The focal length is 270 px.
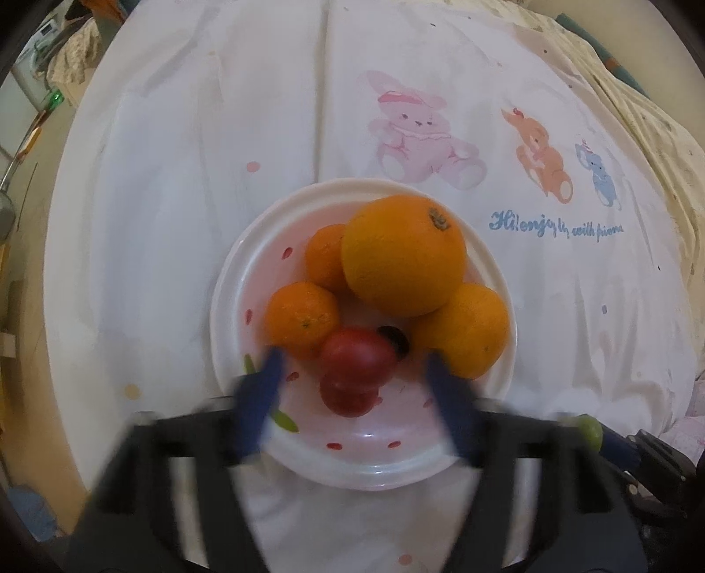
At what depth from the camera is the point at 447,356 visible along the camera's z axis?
0.132 metres

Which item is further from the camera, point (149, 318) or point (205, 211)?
point (205, 211)

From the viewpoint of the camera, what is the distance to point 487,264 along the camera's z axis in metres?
0.184

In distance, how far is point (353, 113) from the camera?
0.688ft

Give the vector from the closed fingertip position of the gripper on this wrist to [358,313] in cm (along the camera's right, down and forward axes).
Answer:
(0.3, -1.5, 4.5)

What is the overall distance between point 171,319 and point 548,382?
0.290 metres

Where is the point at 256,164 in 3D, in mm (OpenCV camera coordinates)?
(-73, -88, 179)

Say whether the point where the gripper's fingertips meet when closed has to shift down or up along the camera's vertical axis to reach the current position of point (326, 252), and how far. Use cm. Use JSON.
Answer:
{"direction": "up", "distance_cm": 5.2}

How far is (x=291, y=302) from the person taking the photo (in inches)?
5.34

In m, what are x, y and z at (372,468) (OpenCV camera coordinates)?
(0.010, 0.108, 0.131)

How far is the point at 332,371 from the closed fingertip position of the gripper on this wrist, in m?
0.016

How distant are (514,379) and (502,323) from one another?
0.242ft

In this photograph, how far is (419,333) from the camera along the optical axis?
0.475ft

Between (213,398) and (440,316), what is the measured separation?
0.452 feet

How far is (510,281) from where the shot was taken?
197 mm

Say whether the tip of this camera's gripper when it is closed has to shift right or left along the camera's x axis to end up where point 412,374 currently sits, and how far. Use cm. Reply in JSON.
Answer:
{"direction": "right", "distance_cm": 3.9}

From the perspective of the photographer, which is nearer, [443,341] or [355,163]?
[443,341]

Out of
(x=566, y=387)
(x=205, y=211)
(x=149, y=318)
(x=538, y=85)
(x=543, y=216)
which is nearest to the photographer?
(x=149, y=318)

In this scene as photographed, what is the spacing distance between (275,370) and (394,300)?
61 millimetres

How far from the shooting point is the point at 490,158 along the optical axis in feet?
0.748

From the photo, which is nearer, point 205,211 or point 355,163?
point 205,211

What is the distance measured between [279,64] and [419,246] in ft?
0.835

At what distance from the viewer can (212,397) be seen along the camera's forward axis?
0.439 feet

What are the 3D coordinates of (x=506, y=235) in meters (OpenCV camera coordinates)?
(0.131, -0.041, 0.207)

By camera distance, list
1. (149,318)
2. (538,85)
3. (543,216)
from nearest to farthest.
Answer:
(149,318) → (543,216) → (538,85)

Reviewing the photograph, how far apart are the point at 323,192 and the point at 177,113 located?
0.163m

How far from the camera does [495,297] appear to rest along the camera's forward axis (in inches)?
5.64
